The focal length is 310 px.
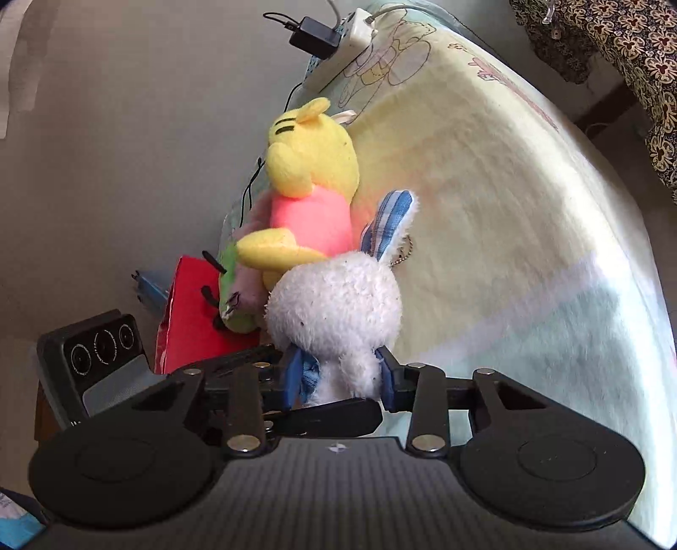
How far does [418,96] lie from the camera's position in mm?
239

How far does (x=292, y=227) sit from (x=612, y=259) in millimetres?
209

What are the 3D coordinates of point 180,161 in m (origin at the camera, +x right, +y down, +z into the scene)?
(-0.410, -0.293, 0.705)

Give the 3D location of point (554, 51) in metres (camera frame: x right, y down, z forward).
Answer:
(0.475, -0.496, 0.442)

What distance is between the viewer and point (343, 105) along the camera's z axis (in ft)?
1.217

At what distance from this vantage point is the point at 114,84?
0.484m

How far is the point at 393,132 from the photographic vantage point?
0.840 ft

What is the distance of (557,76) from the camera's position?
0.552 metres

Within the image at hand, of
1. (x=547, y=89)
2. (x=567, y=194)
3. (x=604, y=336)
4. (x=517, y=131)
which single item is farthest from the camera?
(x=547, y=89)

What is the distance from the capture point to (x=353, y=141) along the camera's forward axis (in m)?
0.314

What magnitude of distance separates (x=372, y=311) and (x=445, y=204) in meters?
0.097

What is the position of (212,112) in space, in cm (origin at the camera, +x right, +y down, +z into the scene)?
(-29.0, -37.1, 61.2)

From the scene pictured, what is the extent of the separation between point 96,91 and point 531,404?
878 millimetres

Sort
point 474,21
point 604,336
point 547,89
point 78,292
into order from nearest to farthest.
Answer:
1. point 604,336
2. point 474,21
3. point 547,89
4. point 78,292

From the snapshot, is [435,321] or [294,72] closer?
[435,321]

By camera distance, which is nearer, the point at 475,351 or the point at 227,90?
the point at 475,351

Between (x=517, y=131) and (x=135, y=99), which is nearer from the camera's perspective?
(x=517, y=131)

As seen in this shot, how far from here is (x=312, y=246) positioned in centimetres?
22.8

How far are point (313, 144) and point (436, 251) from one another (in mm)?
138

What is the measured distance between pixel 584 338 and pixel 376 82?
33.0 centimetres

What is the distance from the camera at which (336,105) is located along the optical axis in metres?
0.392

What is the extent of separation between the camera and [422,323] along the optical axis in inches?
6.65

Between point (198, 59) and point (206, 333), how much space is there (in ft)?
1.804
